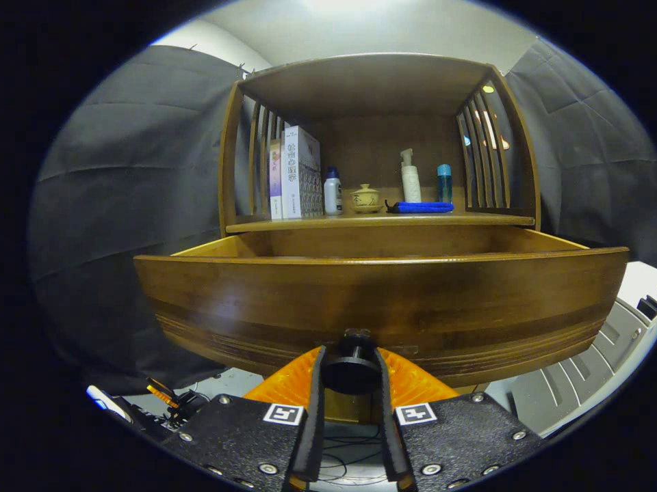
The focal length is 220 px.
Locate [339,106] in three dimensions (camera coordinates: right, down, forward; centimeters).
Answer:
(1.8, -42.8, 48.6)

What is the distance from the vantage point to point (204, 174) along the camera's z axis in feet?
2.74

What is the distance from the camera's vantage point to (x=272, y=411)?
0.06 meters

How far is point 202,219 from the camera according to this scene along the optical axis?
839 millimetres

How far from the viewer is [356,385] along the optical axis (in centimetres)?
10.8

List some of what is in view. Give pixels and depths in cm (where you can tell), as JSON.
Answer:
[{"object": "shelf", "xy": [378, 220]}, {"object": "drawer", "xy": [385, 301], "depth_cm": 13.9}]

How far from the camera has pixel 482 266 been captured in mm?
119

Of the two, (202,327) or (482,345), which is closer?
(482,345)

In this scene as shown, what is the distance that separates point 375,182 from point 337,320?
0.44 m

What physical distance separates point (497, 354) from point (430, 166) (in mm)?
480

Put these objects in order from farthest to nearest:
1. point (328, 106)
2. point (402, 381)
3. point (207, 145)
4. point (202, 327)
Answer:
point (207, 145) > point (328, 106) > point (202, 327) > point (402, 381)

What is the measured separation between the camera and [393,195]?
0.50m

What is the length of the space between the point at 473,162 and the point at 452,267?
0.48 meters

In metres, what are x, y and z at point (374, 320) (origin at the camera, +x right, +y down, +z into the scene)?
(0.031, 0.058, 0.144)

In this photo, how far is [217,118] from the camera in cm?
83.5

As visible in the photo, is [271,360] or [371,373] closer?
[371,373]

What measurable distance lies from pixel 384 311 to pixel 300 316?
61 millimetres

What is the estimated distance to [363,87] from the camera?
0.39 meters
